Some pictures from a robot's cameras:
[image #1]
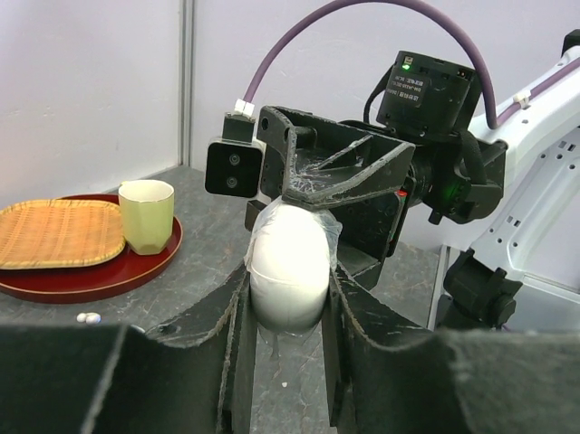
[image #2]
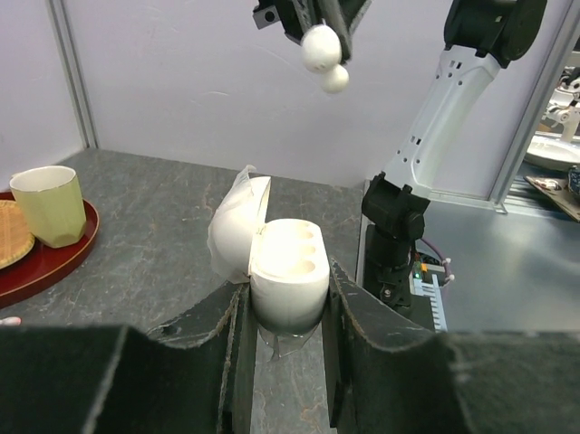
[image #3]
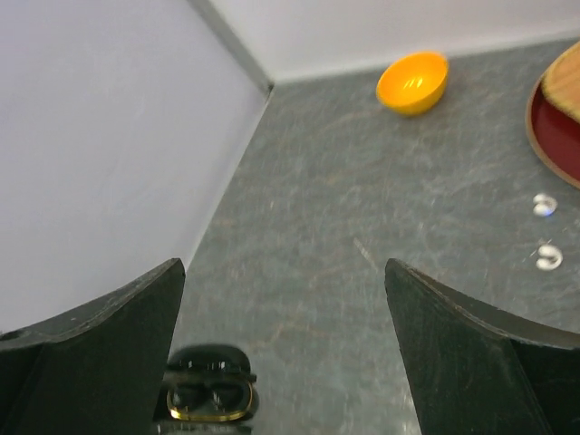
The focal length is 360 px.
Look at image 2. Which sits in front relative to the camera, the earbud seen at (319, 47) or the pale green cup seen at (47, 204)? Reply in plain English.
The nearer one is the earbud.
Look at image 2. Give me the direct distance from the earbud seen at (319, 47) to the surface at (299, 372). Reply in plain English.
It's about 37.1 cm.
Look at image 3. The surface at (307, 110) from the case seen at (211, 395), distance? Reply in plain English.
The distance is about 66.4 cm.
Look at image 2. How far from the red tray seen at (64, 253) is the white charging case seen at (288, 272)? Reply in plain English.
I get 57.1 cm.
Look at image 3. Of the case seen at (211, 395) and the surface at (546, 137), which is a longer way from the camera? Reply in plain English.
The surface at (546, 137), it's more distant.
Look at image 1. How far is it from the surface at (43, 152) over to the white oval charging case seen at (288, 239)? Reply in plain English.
Just about 73.4 cm.
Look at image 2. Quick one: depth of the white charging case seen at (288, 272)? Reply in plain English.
I'd estimate 10.3 cm.
